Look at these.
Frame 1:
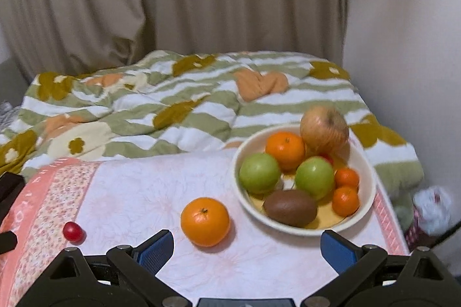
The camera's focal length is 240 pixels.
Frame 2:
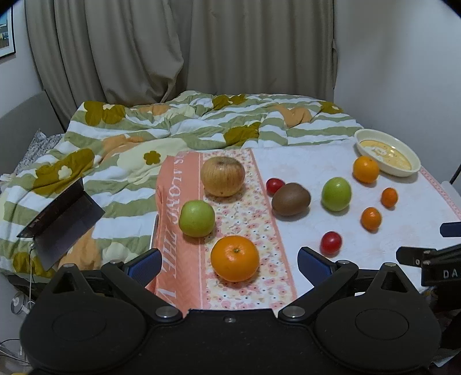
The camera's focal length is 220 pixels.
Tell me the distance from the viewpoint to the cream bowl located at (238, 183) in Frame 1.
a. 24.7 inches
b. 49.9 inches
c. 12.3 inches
c
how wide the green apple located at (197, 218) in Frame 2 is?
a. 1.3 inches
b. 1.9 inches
b
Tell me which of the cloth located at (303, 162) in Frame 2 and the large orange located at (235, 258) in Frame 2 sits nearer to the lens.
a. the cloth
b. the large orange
b
